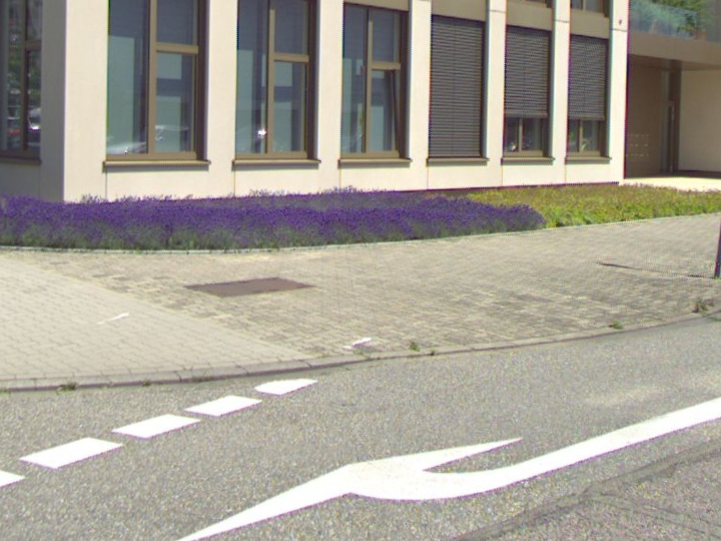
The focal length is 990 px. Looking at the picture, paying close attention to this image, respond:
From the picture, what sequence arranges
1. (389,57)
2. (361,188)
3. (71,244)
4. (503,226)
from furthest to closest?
(389,57) > (361,188) > (503,226) > (71,244)

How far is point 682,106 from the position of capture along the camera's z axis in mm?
38521

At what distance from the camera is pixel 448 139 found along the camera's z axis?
72.0 ft

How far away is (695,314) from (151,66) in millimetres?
9452

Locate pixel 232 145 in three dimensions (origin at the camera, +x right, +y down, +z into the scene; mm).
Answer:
(-2246, -2089, 17209)

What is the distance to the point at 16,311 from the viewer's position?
8.40 meters

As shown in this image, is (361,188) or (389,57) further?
(389,57)

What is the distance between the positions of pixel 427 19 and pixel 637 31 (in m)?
12.2

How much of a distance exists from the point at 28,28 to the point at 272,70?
14.8 ft

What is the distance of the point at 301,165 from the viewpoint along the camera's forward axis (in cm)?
1857

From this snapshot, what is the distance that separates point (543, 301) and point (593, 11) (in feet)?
55.5

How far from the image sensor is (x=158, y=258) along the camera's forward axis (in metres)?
11.4

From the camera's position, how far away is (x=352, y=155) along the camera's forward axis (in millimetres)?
19856

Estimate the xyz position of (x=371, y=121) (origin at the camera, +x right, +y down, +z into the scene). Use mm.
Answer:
(193, -2888, 20120)

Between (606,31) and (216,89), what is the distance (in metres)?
13.2

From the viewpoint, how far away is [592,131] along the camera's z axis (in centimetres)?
2703

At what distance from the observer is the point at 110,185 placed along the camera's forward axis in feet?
50.7

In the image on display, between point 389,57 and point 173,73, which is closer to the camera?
point 173,73

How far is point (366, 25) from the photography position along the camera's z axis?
1985 cm

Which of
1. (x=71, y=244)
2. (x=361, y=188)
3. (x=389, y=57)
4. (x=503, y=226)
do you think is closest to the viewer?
(x=71, y=244)

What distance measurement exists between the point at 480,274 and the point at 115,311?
487 centimetres

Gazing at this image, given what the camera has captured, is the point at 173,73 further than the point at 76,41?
Yes

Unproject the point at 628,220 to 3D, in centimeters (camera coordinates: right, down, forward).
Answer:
(477, -90, 1882)
